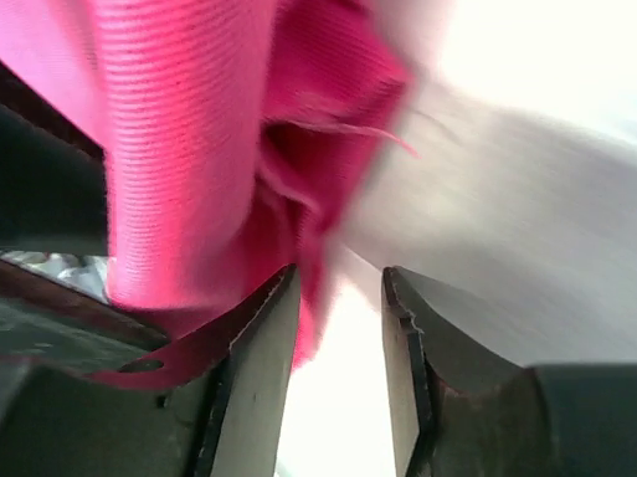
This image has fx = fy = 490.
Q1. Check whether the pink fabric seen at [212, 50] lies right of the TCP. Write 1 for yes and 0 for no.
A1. 0

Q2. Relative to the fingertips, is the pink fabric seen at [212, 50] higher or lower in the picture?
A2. higher

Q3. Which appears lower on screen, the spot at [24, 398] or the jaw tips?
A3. the spot at [24, 398]

